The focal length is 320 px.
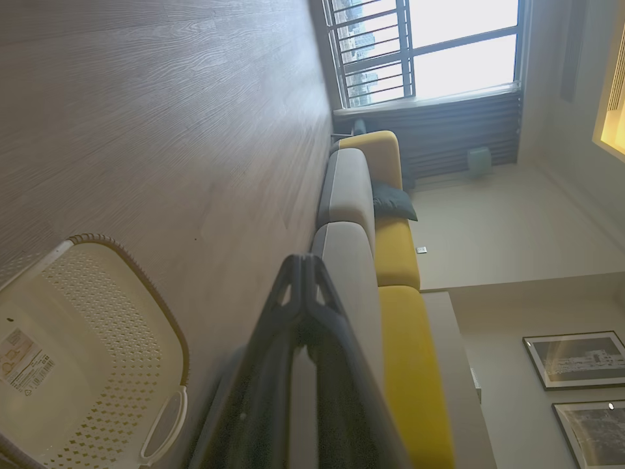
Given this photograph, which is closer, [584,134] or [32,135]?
[32,135]

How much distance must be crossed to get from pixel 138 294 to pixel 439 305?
93.29 inches

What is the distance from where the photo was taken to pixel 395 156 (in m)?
3.011

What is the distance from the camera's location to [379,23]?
3.314m

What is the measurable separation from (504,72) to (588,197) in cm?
160.3

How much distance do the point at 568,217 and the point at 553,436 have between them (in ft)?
6.592

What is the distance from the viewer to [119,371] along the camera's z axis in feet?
1.714

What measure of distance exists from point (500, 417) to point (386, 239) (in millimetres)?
1426

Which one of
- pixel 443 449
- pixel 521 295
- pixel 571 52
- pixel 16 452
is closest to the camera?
pixel 16 452

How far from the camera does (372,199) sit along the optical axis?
8.461 ft

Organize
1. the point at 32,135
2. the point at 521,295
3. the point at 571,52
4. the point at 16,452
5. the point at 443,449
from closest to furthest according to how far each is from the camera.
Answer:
the point at 16,452, the point at 32,135, the point at 443,449, the point at 521,295, the point at 571,52

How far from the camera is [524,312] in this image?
2616 millimetres

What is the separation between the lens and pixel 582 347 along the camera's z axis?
7.500 ft

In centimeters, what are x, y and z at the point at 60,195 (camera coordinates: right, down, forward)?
(-40.7, -6.3, 50.0)

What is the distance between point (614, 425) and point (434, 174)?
288.6cm

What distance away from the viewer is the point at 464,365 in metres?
2.032

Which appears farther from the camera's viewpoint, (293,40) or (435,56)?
(435,56)

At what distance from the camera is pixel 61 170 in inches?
19.94

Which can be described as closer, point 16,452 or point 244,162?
point 16,452

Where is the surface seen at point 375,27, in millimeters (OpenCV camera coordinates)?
(672, -2238, 3339)

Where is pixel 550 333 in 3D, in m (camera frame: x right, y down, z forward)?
(1.832, 0.768, 2.436)

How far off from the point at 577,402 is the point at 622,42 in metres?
2.877

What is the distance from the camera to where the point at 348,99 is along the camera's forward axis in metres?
3.808
